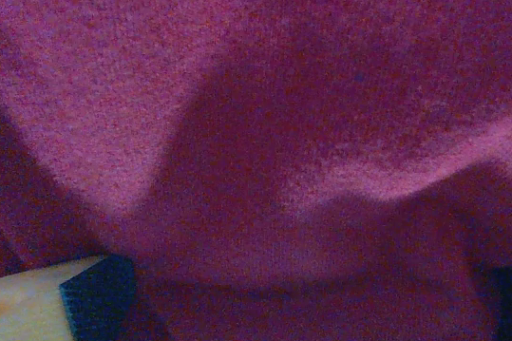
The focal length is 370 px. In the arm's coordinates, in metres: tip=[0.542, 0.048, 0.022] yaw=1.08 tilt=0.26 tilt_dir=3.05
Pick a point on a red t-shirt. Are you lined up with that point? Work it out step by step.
Red t-shirt: pixel (254, 97)
Going straight down, the gripper lands at: (305, 251)
Error right in the image ≈ -0.009 m
Error up in the image ≈ 0.042 m
Image right, in the arm's axes = (cos(yaw), sin(yaw)) = (cos(1.08), sin(1.08)) = (0.471, 0.882)
Image up, in the arm's axes = (-sin(yaw), cos(yaw)) = (-0.882, 0.471)
Move = error right · image right + error up · image up = -0.009 · (0.471, 0.882) + 0.042 · (-0.882, 0.471) = (-0.041, 0.012) m
Goal = tip + move = (0.542, 0.048) + (-0.041, 0.012) = (0.501, 0.060) m
Length of the move = √((-0.041)² + 0.012²) = 0.043 m
Lined up (within 0.02 m)? 0.043 ≥ 0.02, so no
